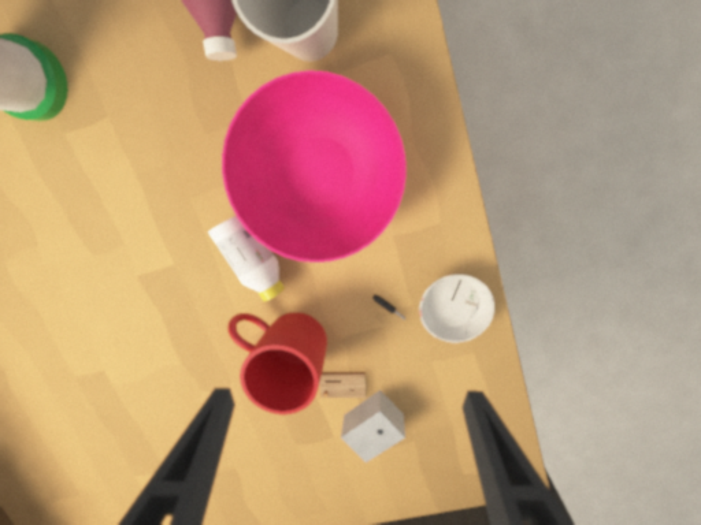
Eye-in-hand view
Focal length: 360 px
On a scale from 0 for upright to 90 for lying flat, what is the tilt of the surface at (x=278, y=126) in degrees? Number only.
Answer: 48
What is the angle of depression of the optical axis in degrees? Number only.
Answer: 73
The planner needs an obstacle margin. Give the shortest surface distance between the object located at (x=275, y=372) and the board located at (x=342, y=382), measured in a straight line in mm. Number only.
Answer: 16
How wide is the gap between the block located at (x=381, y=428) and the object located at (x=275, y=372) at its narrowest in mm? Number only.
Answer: 87
